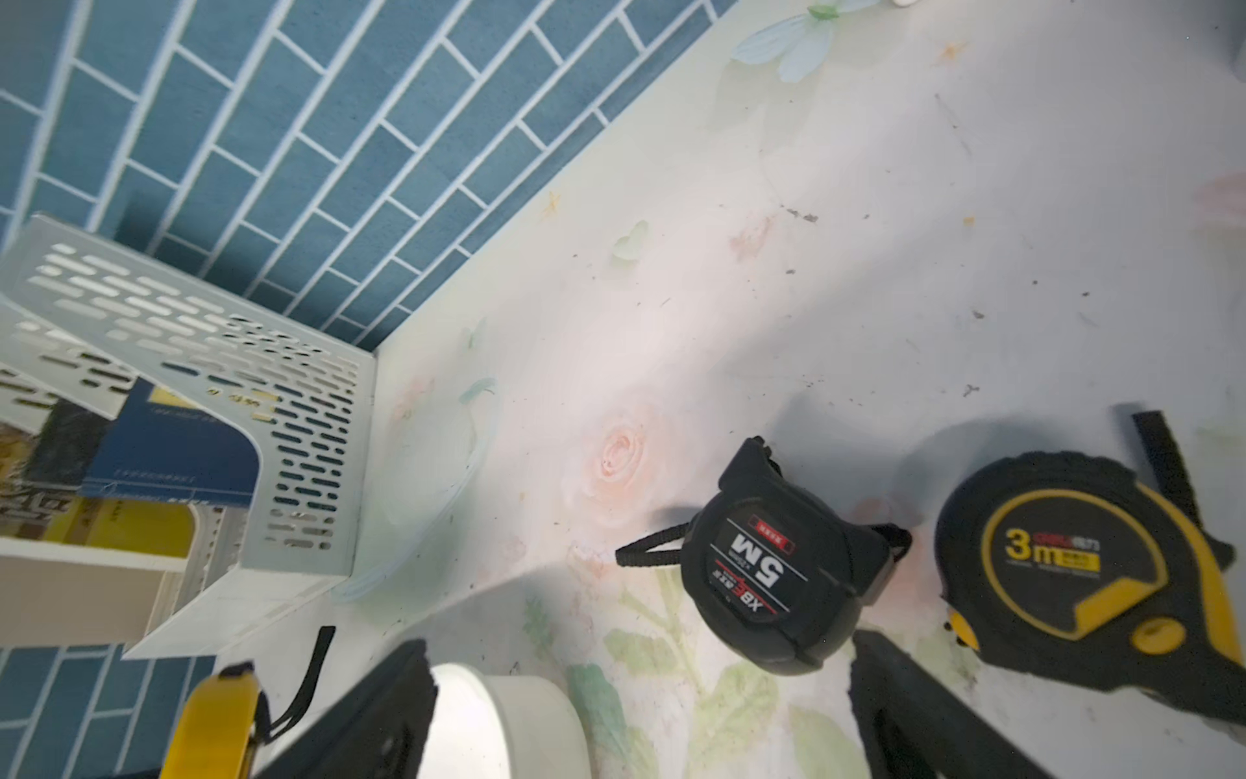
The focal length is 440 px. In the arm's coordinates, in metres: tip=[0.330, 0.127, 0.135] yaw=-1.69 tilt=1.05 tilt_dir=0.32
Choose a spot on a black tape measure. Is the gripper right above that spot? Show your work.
Black tape measure: at (781, 569)
Going straight down, the gripper lands at: (769, 646)
Offset right in the picture ≈ 0.006 m
Offset up in the picture ≈ 0.024 m
Picture right, in the arm's axes = (cos(yaw), sin(yaw)) = (cos(-1.69), sin(-1.69)) = (-0.119, -0.993)
Picture up, in the arm's axes = (-sin(yaw), cos(yaw)) = (0.993, -0.119)
Move = offset right * picture right + offset up * picture up = 0.006 * (-0.119, -0.993) + 0.024 * (0.993, -0.119) = (0.023, -0.009) m
Target = tip + move = (0.330, 0.127) + (0.023, -0.009) = (0.353, 0.118) m
Distance to move = sqrt(0.023^2 + (-0.009)^2) = 0.025 m
Lined up (within 0.02 m)? 0.025 >= 0.02, so no
